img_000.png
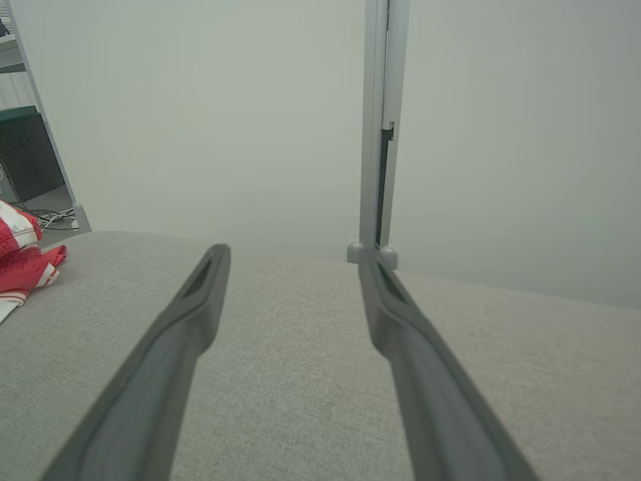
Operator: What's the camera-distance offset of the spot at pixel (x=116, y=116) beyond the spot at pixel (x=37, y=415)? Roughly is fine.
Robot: 573 millimeters
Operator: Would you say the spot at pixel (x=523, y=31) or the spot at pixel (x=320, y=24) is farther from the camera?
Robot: The spot at pixel (x=320, y=24)
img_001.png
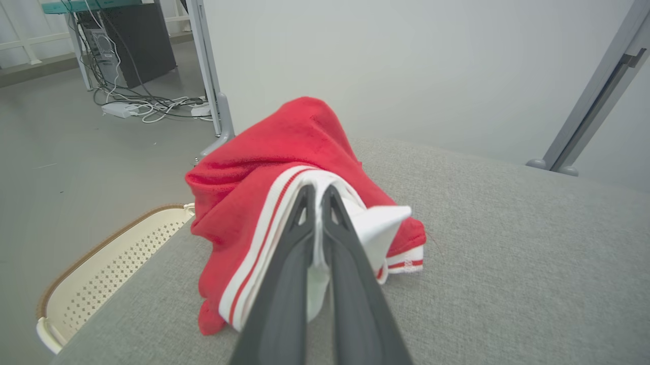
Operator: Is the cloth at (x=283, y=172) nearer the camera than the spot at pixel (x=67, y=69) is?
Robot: Yes
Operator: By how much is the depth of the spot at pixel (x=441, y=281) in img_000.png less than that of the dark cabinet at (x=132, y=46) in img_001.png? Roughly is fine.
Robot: 1050 millimeters
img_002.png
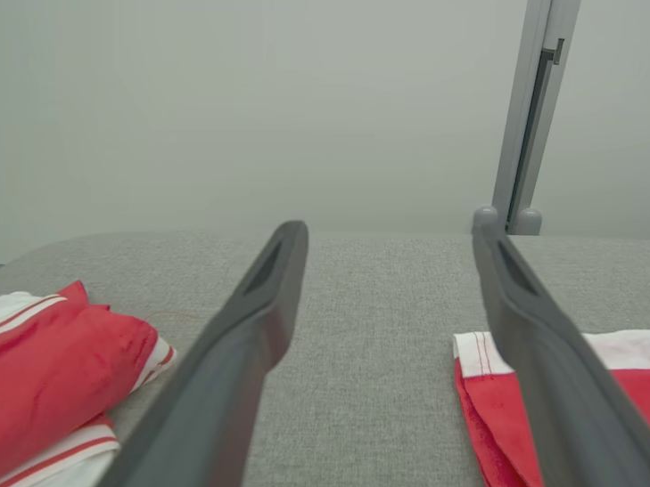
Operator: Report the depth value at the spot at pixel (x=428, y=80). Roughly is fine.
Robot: 568 millimeters
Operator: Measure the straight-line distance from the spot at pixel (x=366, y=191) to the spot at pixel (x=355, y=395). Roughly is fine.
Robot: 468 millimeters
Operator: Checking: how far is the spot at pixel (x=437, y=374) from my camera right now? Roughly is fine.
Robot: 247 millimeters
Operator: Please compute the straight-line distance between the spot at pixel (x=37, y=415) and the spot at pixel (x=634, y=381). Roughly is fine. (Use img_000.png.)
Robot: 468 millimeters
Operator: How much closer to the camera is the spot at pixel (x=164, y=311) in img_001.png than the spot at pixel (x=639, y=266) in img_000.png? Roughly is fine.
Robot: 382 millimeters
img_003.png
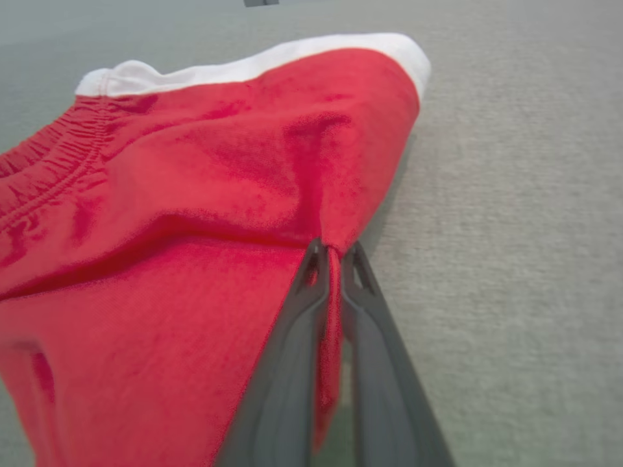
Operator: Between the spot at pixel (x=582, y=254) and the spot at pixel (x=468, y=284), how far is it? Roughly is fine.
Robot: 45 millimeters
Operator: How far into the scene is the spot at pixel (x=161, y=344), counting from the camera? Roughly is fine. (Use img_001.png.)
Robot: 157 millimeters
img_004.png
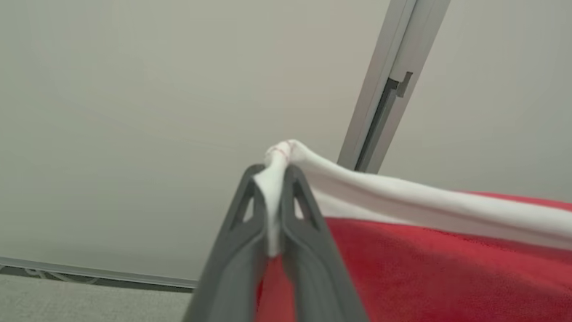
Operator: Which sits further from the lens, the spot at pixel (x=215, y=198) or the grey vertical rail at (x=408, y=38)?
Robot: The spot at pixel (x=215, y=198)
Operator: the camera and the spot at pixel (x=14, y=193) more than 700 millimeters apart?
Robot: No
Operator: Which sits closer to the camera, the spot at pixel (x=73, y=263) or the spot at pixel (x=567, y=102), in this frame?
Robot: The spot at pixel (x=567, y=102)
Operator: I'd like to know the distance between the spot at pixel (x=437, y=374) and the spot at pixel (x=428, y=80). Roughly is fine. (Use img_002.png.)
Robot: 445 millimeters
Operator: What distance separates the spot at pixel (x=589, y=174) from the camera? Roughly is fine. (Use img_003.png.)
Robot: 123 millimeters
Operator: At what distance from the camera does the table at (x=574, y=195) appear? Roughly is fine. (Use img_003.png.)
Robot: 119 millimeters
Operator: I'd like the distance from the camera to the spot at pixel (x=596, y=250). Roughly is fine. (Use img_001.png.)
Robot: 210 millimeters
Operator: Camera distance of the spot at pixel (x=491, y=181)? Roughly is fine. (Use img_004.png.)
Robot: 505 millimeters
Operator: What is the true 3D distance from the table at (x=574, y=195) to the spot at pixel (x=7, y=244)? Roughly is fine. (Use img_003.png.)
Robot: 245 millimeters
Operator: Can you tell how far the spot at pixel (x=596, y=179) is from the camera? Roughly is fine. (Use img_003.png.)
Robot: 122 millimeters
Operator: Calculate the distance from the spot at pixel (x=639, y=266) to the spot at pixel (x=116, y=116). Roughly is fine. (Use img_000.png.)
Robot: 1153 millimeters
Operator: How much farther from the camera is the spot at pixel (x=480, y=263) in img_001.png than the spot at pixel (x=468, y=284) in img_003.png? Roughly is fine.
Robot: 92 millimeters
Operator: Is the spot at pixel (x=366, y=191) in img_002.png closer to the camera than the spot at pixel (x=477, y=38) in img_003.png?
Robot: No
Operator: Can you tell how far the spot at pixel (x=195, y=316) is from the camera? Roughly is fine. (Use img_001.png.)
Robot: 172 millimeters
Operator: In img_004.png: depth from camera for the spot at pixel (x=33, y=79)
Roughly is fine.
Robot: 431 millimeters
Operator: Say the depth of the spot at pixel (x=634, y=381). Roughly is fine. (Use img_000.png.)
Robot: 261 millimeters
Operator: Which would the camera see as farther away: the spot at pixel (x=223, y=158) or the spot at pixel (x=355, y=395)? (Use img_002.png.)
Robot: The spot at pixel (x=223, y=158)
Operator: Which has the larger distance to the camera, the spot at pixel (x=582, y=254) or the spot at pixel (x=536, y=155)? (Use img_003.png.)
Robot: The spot at pixel (x=536, y=155)
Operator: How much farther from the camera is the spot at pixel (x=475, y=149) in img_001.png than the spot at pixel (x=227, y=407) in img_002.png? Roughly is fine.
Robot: 554 millimeters
